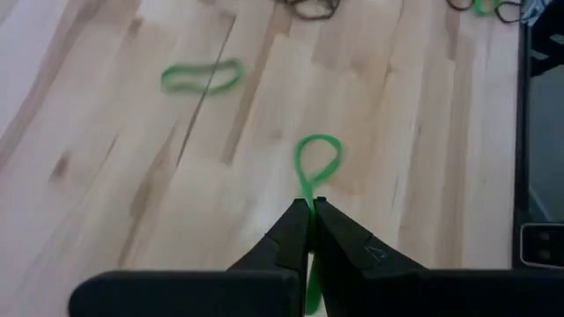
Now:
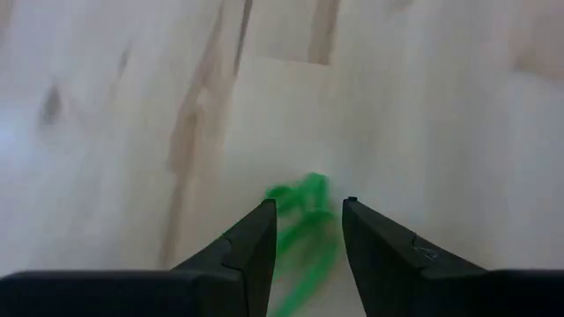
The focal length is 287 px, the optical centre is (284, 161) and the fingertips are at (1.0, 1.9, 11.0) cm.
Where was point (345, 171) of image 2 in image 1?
[228, 234]
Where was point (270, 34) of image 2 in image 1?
[202, 142]
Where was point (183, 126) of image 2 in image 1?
[143, 190]
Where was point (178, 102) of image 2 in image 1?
[141, 176]
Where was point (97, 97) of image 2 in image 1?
[92, 166]
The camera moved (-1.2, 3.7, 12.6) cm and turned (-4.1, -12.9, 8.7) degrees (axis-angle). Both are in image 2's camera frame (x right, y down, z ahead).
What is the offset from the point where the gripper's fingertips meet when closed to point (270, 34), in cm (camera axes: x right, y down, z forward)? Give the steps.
Same point in image 1: (202, 142)
Lens distortion: small
Without the rotation = (202, 142) rotated by (4.1, 12.9, -8.7) degrees = (265, 130)
Parallax in y = 130 - 34 = 96 px
Pixels from centre = 130 - 161 = -31 px
Depth = (focal length × move down - pixels from centre × move ahead) / parallax = (287 × 3.7 - (-31) × 12.6) / 96 = (1061.9 - (-390.6)) / 96 = 1452.5 / 96 = 15.1 cm
Right of the camera = (x - centre x) × depth / focal length = (270 - 284) × 15.1 / 287 = -0.7 cm
Down from the camera = (y - centre y) × depth / focal length = (34 - 161) × 15.1 / 287 = -6.7 cm
Offset = (right, down, depth) - fingertips = (-0.7, -6.7, 15.1) - (1.0, 1.9, 11.0) = (-1.7, -8.6, 4.1) cm
Between the fingers? no
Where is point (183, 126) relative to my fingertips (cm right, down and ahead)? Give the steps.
Same point in image 1: (143, 190)
Lens distortion: small
Without the rotation = (143, 190) rotated by (4.1, 12.9, -8.7) degrees = (221, 183)
Parallax in y = 183 - 126 = 57 px
Pixels from centre = 183 - 161 = 22 px
Depth = (focal length × move down - pixels from centre × move ahead) / parallax = (287 × 3.7 - 22 × 12.6) / 57 = (1061.9 - 277.2) / 57 = 784.7 / 57 = 13.8 cm
Right of the camera = (x - centre x) × depth / focal length = (183 - 284) × 13.8 / 287 = -4.9 cm
Down from the camera = (y - centre y) × depth / focal length = (126 - 161) × 13.8 / 287 = -1.7 cm
Offset = (right, down, depth) - fingertips = (-4.9, -1.7, 13.8) - (1.0, 1.9, 11.0) = (-5.9, -3.6, 2.8) cm
Between the fingers? no
